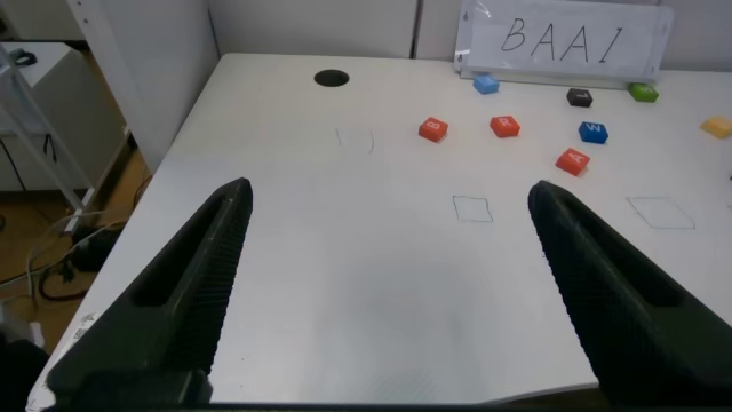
Quick one: point (611, 36) or point (29, 108), which is farther out from the camera?

Of the two, point (29, 108) and point (611, 36), the farther is point (29, 108).

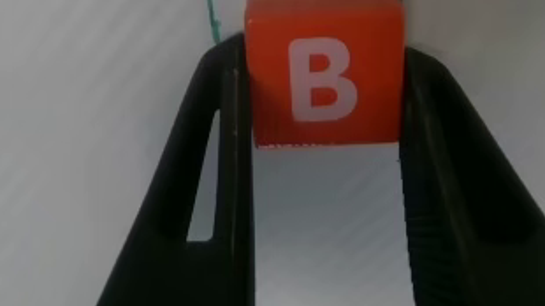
Quick one: point (46, 285) or point (396, 57), which is farther out from the camera?

Of the two, point (396, 57) and point (46, 285), the farther is point (46, 285).

